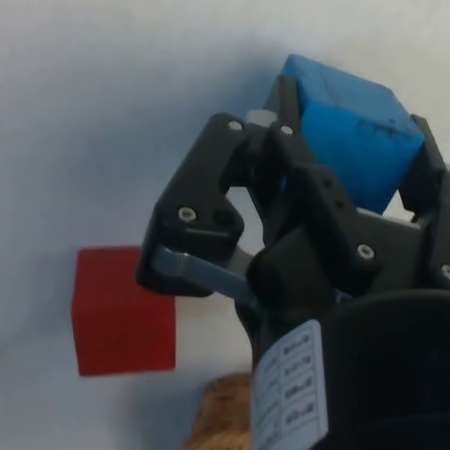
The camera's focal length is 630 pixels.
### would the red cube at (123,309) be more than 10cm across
No.

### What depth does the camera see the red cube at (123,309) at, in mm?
~304mm.

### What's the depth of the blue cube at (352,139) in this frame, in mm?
~212mm.

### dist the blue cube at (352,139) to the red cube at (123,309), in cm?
~15.2cm.

